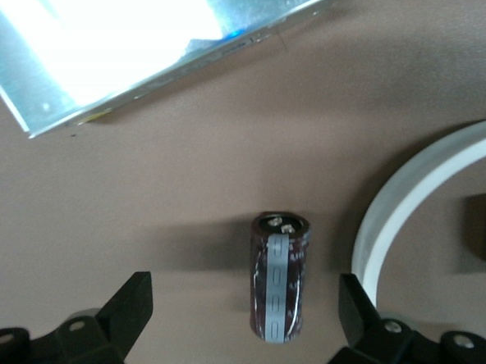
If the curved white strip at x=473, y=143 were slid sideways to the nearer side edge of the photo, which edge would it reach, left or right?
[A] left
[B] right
B
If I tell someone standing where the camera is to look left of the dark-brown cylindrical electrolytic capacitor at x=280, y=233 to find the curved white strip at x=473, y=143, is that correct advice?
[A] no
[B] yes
A
